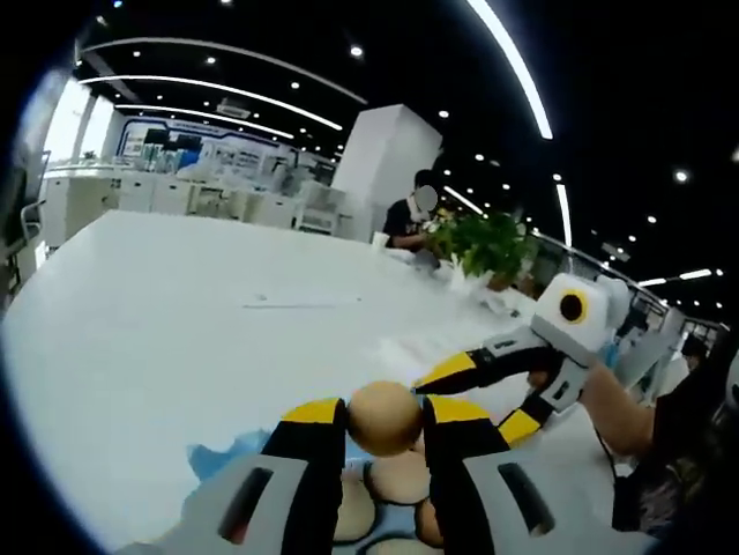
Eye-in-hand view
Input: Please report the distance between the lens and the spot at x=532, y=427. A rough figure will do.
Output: 117 millimetres
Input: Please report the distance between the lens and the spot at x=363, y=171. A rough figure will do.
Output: 3310 millimetres
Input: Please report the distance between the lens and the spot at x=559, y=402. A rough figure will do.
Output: 125 millimetres
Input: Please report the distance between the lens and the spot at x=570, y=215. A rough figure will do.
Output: 4091 millimetres
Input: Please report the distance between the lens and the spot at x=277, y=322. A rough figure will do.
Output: 320 millimetres
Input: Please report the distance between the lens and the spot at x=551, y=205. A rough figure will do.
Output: 4304 millimetres
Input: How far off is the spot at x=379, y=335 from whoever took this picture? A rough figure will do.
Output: 387 millimetres
